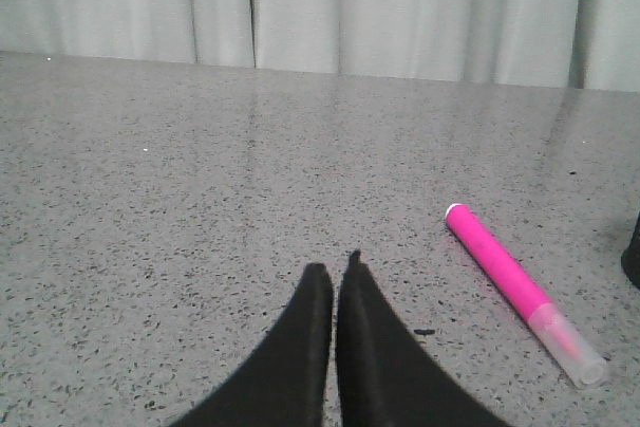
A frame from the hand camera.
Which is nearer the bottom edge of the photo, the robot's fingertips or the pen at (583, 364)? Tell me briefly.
The pen at (583, 364) is nearer the bottom of the photo than the robot's fingertips.

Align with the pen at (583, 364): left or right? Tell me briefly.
I'd say right.

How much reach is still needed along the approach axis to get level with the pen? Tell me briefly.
I'd say 2.7 inches.

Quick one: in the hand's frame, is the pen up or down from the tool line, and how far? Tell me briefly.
3.2 inches down in the tool frame.

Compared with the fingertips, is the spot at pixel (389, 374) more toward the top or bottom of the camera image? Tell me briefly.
The spot at pixel (389, 374) is closer to the bottom edge than the fingertips.

